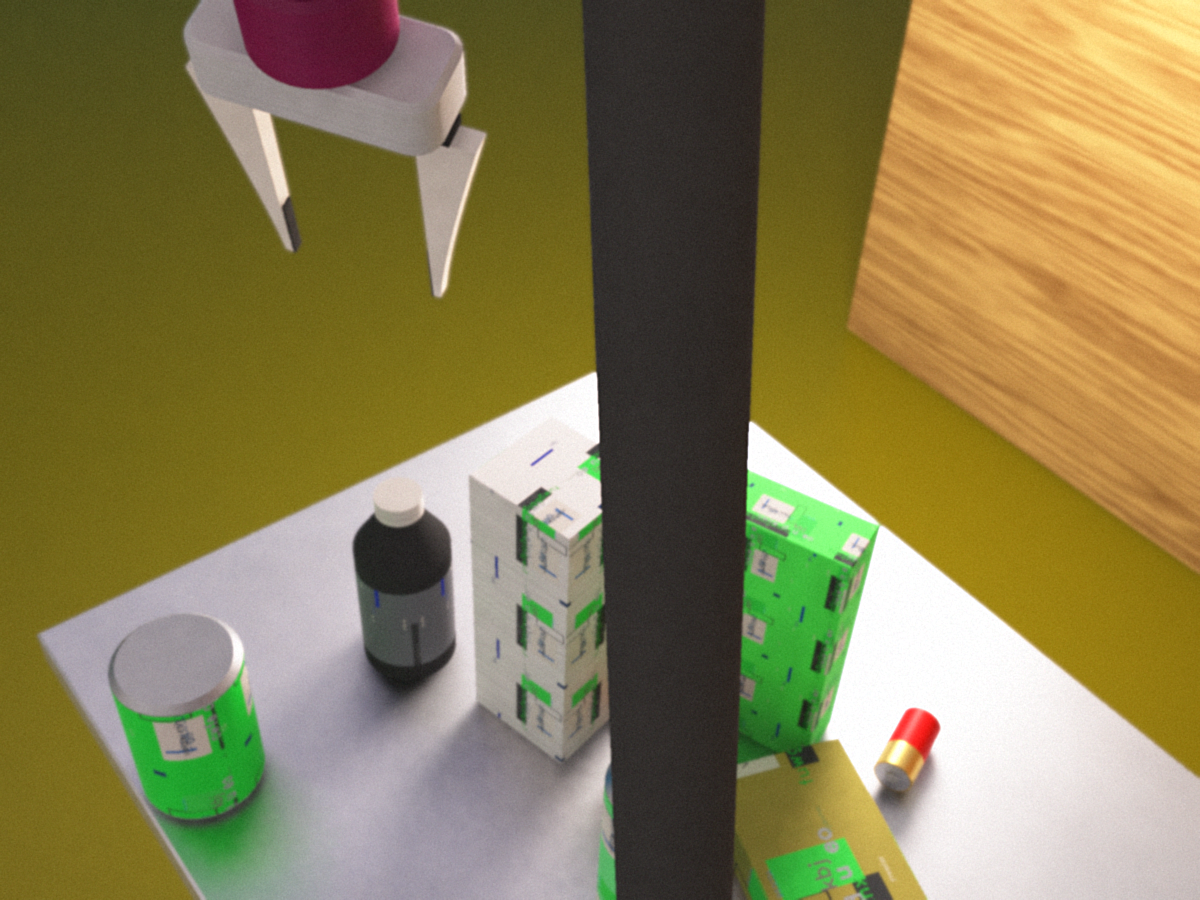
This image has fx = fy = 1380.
- how far away is the can at <188, 714> from the camera in this shot
- roughly 76.0 cm
- Please compute the straight-line distance between the bottle at <405, 584> and the battery at <907, 749>.
- roughly 32.6 cm
- For the battery at <907, 749> and the point at <310, 226>, whose distance to the camera is larger?
- the point at <310, 226>
- In three-dimensional space, how far apart are the can at <188, 714> and the point at <1162, 253>?
- roughly 155.1 cm
- Check which of the box at <797, 610> and the point at <1162, 253> is farther from the camera.
- the point at <1162, 253>
